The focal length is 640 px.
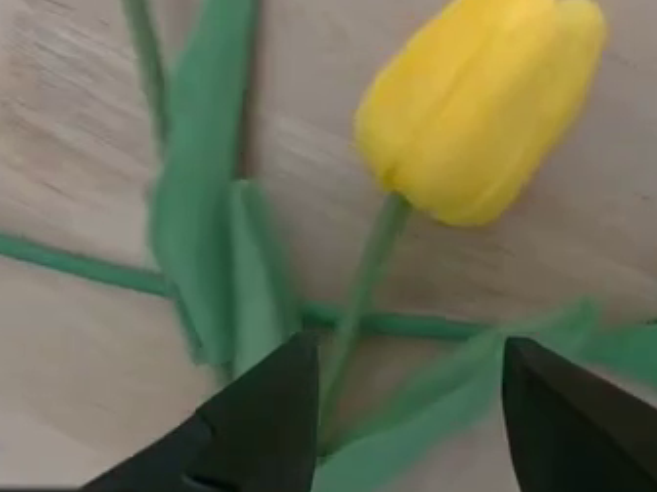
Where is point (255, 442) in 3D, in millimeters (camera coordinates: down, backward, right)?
(20, -66, -8)

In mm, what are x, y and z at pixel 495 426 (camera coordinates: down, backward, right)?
(40, -136, 37)

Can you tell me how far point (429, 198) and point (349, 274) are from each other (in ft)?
0.118

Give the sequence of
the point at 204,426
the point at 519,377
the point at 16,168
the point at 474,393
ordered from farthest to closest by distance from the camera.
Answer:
the point at 16,168, the point at 474,393, the point at 519,377, the point at 204,426

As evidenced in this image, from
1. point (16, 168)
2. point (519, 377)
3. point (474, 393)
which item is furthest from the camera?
point (16, 168)

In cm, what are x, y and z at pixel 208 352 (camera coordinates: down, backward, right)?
(2.3, -13.9, -2.6)

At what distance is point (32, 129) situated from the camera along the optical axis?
149mm

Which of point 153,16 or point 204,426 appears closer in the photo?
point 204,426

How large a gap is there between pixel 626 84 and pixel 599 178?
1.9 cm

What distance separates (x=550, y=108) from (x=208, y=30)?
0.234 ft

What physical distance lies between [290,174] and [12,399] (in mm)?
91

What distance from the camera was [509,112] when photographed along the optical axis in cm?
9.9

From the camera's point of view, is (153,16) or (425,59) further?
(153,16)

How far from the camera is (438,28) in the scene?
0.102 metres

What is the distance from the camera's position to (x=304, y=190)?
13.8cm

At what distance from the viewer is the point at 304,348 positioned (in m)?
0.095

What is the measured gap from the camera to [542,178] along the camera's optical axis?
127 mm

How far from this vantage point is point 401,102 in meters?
0.104

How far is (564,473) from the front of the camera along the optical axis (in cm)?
7.9

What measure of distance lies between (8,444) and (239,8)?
121 millimetres

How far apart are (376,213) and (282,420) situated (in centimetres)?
7.0

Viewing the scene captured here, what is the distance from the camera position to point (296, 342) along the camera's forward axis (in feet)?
0.322

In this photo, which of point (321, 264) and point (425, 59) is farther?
point (321, 264)
